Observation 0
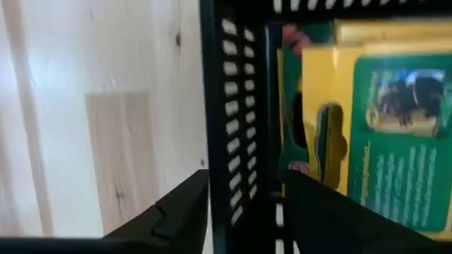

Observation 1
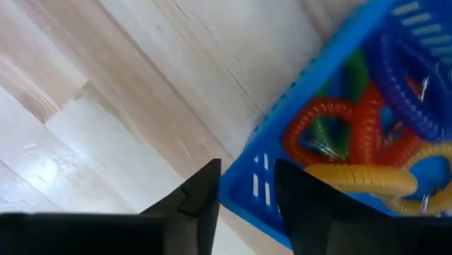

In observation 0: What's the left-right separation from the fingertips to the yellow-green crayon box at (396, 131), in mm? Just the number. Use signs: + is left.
-48
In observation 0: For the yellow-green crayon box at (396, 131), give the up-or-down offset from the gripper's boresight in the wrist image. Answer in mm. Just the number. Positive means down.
-22
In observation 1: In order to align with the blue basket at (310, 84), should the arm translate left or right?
right
